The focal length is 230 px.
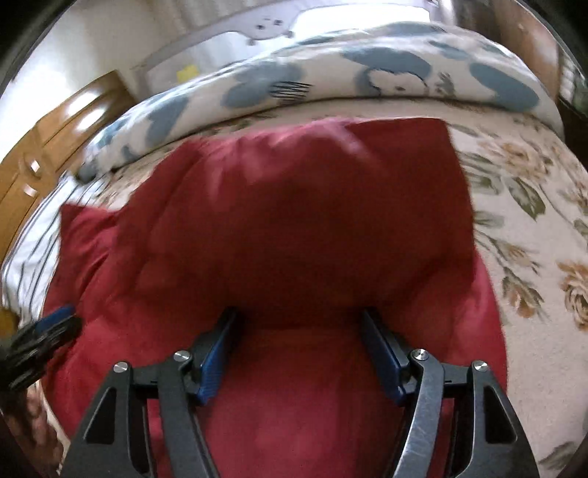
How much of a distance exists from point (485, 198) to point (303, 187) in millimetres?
266

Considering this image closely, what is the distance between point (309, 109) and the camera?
0.454 m

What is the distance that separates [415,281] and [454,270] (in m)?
0.025

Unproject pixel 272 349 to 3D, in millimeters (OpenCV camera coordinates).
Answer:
(-13, 49, 106)

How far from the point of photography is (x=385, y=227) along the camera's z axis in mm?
92

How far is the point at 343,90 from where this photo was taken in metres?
0.427

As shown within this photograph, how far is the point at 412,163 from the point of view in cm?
8.5

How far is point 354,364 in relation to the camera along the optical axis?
0.311 ft

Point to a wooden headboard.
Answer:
(55, 132)

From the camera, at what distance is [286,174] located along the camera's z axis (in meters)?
0.090

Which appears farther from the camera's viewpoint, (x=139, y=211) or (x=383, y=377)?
(x=139, y=211)

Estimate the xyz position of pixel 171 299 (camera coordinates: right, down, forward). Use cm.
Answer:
(-7.3, 2.7, 11.4)

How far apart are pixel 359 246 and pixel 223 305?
0.074 m

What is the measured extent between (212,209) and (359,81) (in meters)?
0.516

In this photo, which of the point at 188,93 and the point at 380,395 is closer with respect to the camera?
the point at 380,395

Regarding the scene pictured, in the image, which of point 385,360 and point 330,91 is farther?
point 330,91

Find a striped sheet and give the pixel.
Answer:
(33,235)

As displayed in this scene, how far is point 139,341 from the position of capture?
106 mm

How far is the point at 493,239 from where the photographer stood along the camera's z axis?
0.178m
